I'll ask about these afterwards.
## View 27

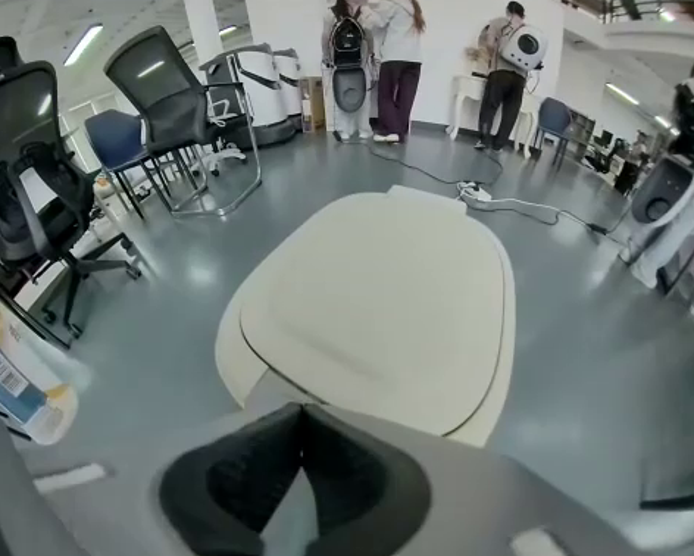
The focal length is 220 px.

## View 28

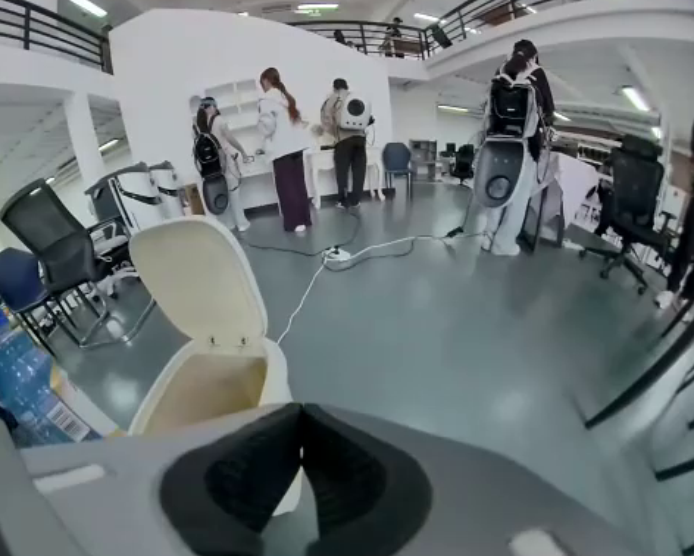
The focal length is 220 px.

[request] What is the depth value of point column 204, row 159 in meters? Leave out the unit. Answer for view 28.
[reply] 1.95
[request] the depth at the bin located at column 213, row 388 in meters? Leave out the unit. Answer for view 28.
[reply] 0.38
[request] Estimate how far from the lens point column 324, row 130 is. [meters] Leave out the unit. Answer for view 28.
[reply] 2.95
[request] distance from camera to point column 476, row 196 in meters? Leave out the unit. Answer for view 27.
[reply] 1.23
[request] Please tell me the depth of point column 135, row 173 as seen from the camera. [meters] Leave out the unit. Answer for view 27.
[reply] 1.57
